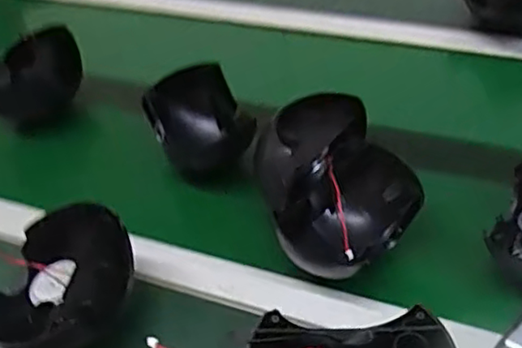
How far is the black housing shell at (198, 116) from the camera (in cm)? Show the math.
Edge pixels: (166, 75), (230, 173)
Actual size ≈ 12.0 cm
Size in the image = √((230 − 166)² + (173 − 75)²) = 117 px
Focal length ≈ 640 px
Depth = focal length × actual size / size in the image = 640 × 12.0 / 117 = 65.6 cm
